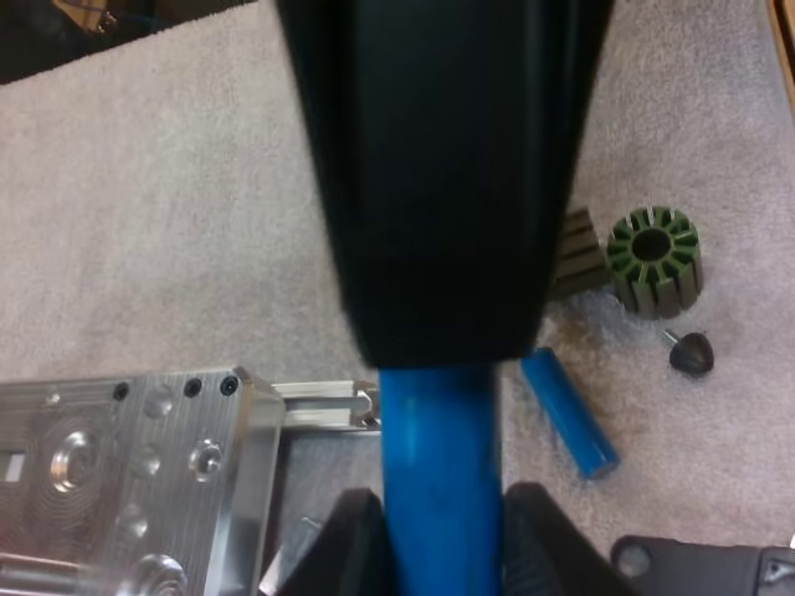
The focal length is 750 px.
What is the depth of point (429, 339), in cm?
10.2
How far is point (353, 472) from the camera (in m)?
0.398
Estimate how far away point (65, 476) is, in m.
0.396
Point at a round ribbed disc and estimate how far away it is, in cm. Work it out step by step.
Pixel: (652, 245)
Endpoints: (649, 208), (660, 315)
Size in the image = √((660 − 649)² + (315 − 208)²) = 108 px
Actual size ≈ 5.1 cm
Depth = focal length × actual size ÷ size in the image = 750 × 5.1 ÷ 108 = 35.4 cm
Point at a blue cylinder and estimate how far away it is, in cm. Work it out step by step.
Pixel: (440, 415)
Endpoints: (385, 484), (500, 480)
Size in the image = √((500 − 385)² + (484 − 480)²) = 115 px
Actual size ≈ 1.5 cm
Depth = focal length × actual size ÷ size in the image = 750 × 1.5 ÷ 115 = 9.8 cm
